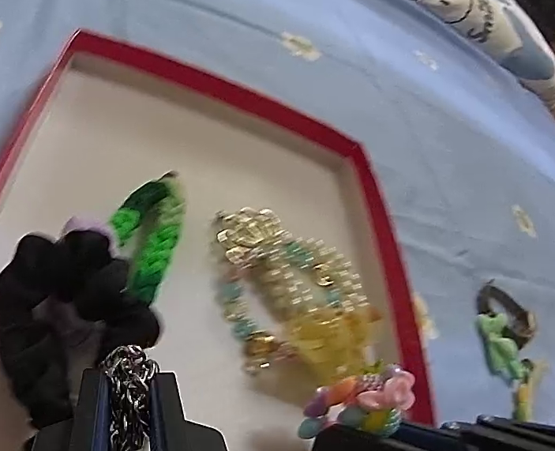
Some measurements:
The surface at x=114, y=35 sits 32 cm from the camera.
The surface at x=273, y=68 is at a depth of 41 cm.
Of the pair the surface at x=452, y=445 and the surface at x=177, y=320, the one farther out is the surface at x=177, y=320.
